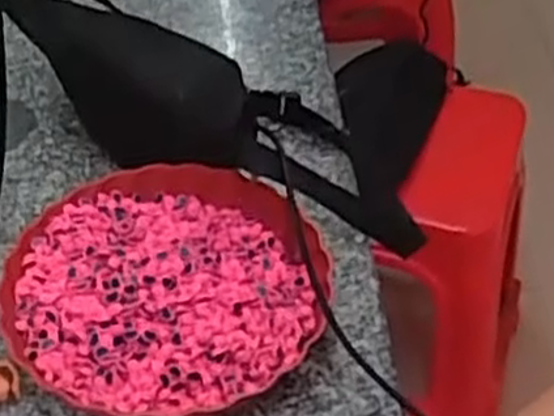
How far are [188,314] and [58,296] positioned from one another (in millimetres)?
106

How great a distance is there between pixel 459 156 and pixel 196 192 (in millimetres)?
586

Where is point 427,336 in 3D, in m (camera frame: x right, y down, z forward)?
(0.255, 0.219, 1.621)

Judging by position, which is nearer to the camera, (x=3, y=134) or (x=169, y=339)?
(x=169, y=339)

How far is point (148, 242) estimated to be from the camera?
28.59 inches

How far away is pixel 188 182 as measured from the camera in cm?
79.2

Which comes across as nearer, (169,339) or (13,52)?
(169,339)

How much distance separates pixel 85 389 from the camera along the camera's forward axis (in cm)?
66.2

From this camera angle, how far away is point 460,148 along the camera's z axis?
1294mm

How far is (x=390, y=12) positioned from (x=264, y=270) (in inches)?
39.22

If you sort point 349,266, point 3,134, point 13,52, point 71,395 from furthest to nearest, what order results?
point 13,52, point 3,134, point 349,266, point 71,395

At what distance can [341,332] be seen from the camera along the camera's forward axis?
706mm

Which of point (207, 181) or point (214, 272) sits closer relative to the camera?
point (214, 272)

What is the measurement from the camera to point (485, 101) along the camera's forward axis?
1.317 m

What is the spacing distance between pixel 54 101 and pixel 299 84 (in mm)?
242

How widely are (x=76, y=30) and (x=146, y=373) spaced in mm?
352

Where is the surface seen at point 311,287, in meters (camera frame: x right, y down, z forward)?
(0.026, 0.060, 0.724)

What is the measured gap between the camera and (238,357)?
2.189 feet

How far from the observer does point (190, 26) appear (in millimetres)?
1020

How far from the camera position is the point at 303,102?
92.9 centimetres

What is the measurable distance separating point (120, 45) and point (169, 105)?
8.7 centimetres

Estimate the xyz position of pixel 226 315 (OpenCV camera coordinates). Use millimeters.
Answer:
(-36, 78, 682)

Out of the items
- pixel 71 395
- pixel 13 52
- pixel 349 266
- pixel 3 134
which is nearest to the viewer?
pixel 71 395
